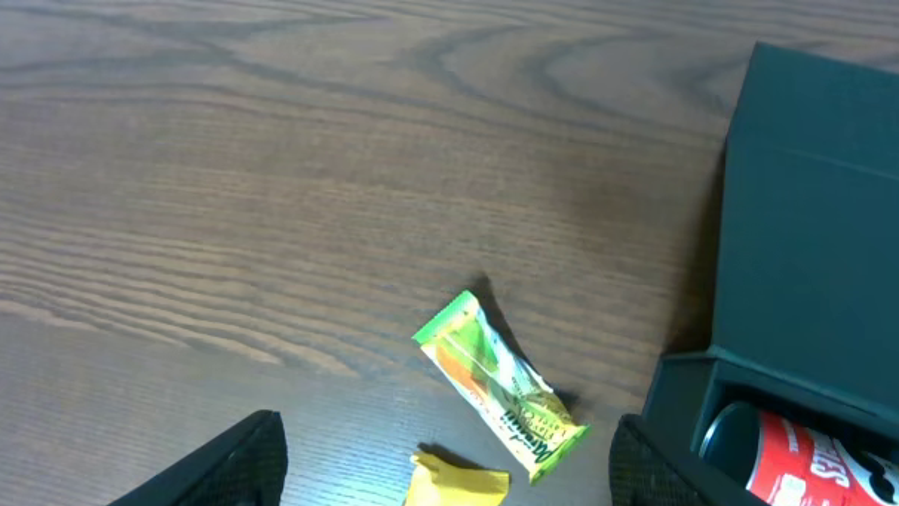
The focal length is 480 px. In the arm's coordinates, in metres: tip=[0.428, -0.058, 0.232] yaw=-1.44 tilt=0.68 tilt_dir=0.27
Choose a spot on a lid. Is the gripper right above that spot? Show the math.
Lid: at (841, 333)
Where the gripper would land: (479, 394)
Error right in the picture ≈ 0.188 m
Error up in the picture ≈ 0.034 m
Picture right, in the arm's axes = (cos(yaw), sin(yaw)) = (cos(-1.44), sin(-1.44)) = (0.130, -0.991)
Picture up, in the arm's axes = (-sin(yaw), cos(yaw)) = (0.991, 0.130)
Move = error right · picture right + error up · picture up = 0.188 · (0.130, -0.991) + 0.034 · (0.991, 0.130) = (0.058, -0.182) m
Goal = tip + move = (0.428, -0.058) + (0.058, -0.182) = (0.486, -0.240) m
Distance to move = √(0.058² + (-0.182)²) = 0.191 m
Lined up (within 0.02 m)? 0.191 ≥ 0.02, so no
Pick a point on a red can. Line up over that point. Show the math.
Red can: at (828, 483)
Where the gripper would land: (479, 394)
Error right in the picture ≈ 0.151 m
Error up in the picture ≈ -0.032 m
Picture right, in the arm's axes = (cos(yaw), sin(yaw)) = (cos(-1.44), sin(-1.44)) = (0.130, -0.991)
Picture up, in the arm's axes = (-sin(yaw), cos(yaw)) = (0.991, 0.130)
Move = error right · picture right + error up · picture up = 0.151 · (0.130, -0.991) + (-0.032) · (0.991, 0.130) = (-0.012, -0.154) m
Goal = tip + move = (0.428, -0.058) + (-0.012, -0.154) = (0.416, -0.212) m
Distance to move = √((-0.012)² + (-0.154)²) = 0.154 m
Already lined up (within 0.02 m)? 0.154 ≥ 0.02, so no
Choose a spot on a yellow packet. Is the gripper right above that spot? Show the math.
Yellow packet: at (456, 494)
Where the gripper would land: (479, 394)
Error right in the picture ≈ -0.015 m
Error up in the picture ≈ -0.060 m
Picture right, in the arm's axes = (cos(yaw), sin(yaw)) = (cos(-1.44), sin(-1.44)) = (0.130, -0.991)
Picture up, in the arm's axes = (-sin(yaw), cos(yaw)) = (0.991, 0.130)
Move = error right · picture right + error up · picture up = -0.015 · (0.130, -0.991) + (-0.060) · (0.991, 0.130) = (-0.061, 0.007) m
Goal = tip + move = (0.428, -0.058) + (-0.061, 0.007) = (0.367, -0.051) m
Distance to move = √((-0.061)² + 0.007²) = 0.061 m
Lined up (within 0.02 m)? 0.061 ≥ 0.02, so no
